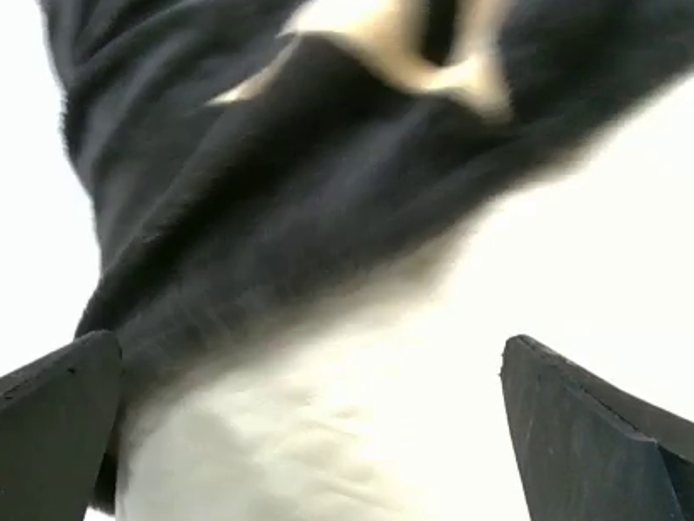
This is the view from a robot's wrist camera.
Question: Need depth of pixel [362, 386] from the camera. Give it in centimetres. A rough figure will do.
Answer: Looks like 18 centimetres.

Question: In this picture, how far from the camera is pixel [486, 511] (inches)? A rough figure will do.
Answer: The depth is 6 inches.

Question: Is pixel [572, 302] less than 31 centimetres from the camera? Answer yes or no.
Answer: Yes.

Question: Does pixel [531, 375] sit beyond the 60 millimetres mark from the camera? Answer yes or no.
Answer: Yes.

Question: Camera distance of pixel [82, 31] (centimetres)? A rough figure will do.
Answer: Maybe 26 centimetres.

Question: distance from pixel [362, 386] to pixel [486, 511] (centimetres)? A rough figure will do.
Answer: About 4 centimetres apart.

